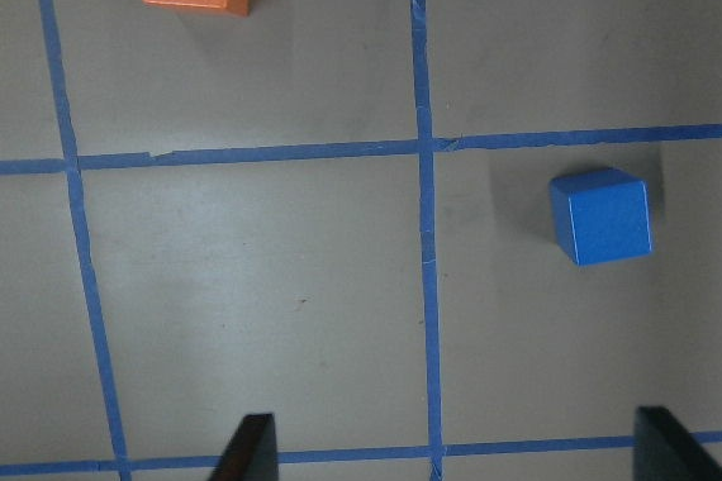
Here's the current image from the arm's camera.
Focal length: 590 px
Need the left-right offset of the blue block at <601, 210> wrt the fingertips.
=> right 10.8 centimeters
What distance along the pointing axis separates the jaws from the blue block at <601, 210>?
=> 21.0 centimeters
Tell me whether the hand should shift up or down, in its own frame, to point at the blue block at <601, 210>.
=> up
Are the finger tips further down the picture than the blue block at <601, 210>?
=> yes
